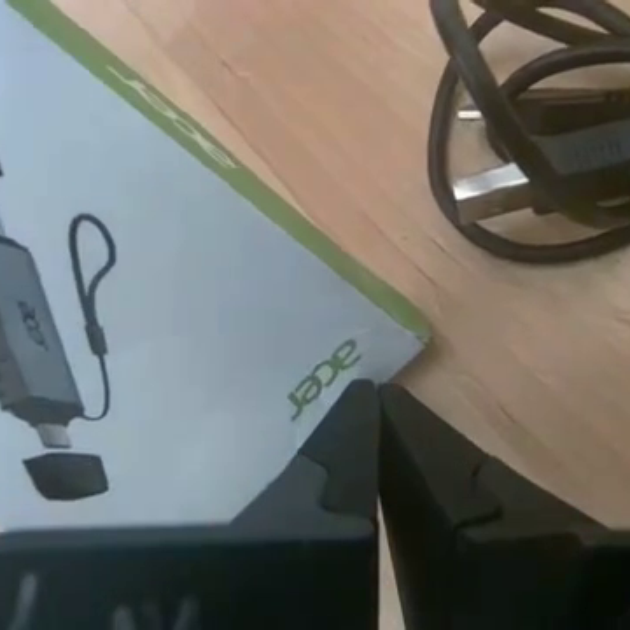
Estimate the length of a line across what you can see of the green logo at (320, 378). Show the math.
Physical size: about 1.8 cm
Endpoints: (292, 405), (356, 347)
Apparent size = sqrt((356 - 292)^2 + (405 - 347)^2) = 86 px
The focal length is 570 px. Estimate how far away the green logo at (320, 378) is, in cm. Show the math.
Depth = focal length * physical size / apparent size = 570 * 1.8 / 86 = 11.9 cm
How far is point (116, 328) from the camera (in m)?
0.101
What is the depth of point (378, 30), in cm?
13.6
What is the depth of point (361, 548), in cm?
3.6
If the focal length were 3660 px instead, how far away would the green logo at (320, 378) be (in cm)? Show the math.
Depth = focal length * physical size / apparent size = 3660 * 1.8 / 86 = 76.6 cm
